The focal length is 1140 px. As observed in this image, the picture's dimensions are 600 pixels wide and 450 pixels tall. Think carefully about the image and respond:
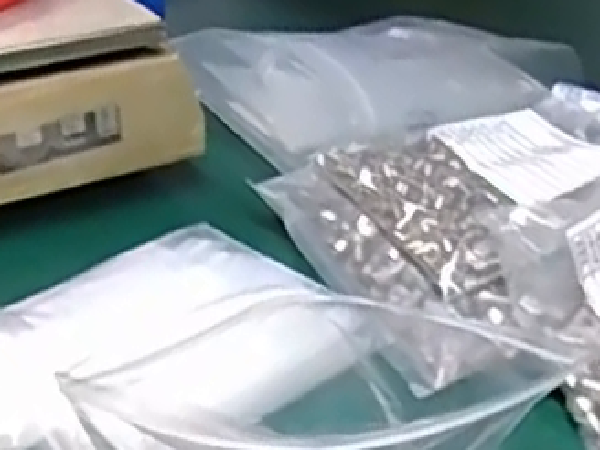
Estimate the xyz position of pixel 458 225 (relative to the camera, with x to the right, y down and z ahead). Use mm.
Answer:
(77, 0, 570)

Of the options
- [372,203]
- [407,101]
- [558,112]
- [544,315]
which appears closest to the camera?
[544,315]

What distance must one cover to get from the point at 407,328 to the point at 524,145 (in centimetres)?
13.8

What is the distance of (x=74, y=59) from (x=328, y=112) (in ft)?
0.615

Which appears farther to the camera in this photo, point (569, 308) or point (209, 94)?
point (209, 94)

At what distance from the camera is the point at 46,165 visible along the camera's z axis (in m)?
0.637

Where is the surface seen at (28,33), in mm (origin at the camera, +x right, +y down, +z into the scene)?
(-147, -104, 608)

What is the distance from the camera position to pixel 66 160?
25.40 inches

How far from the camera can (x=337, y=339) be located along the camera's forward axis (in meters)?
0.532

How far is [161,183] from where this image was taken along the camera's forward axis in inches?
26.98

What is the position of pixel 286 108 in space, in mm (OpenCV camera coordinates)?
(-9, -76, 747)

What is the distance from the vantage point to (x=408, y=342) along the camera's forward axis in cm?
55.7

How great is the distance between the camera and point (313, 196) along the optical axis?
25.09 inches

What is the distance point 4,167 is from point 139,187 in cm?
8.8

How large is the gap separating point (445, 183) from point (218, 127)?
0.164 m

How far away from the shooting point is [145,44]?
0.642 meters

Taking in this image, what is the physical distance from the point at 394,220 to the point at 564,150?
0.344ft

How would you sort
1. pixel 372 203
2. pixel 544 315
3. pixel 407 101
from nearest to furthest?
1. pixel 544 315
2. pixel 372 203
3. pixel 407 101

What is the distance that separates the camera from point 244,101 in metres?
0.765

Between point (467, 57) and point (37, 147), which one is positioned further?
point (467, 57)

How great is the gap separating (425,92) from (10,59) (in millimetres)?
288

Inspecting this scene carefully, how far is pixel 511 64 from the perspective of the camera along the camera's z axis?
0.801 m

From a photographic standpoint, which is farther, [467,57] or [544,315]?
[467,57]
